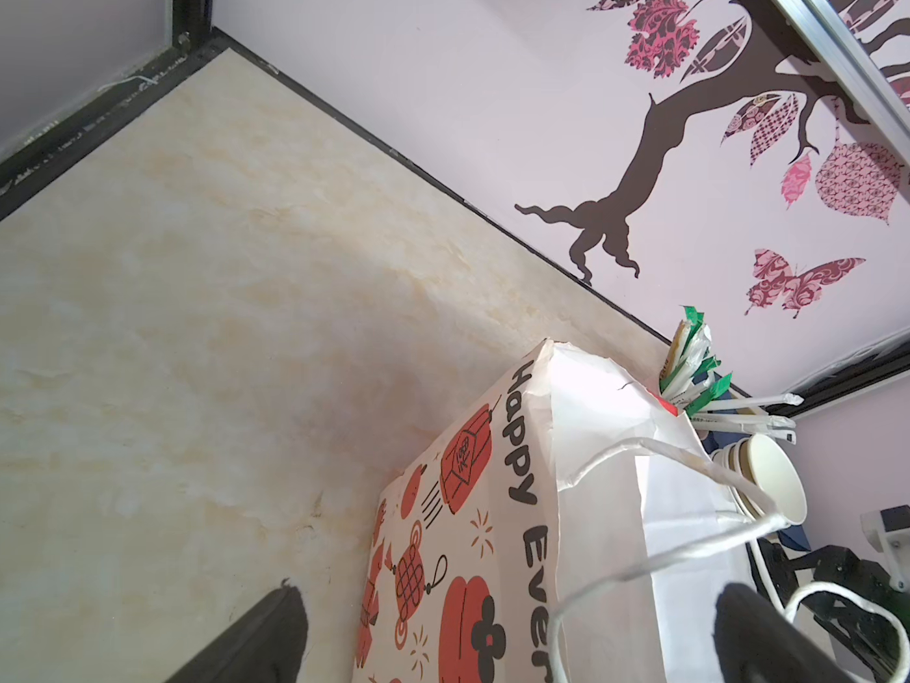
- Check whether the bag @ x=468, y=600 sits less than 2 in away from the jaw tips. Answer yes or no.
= no
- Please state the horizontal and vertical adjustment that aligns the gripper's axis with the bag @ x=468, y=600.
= 0.7 in left / 3.9 in down
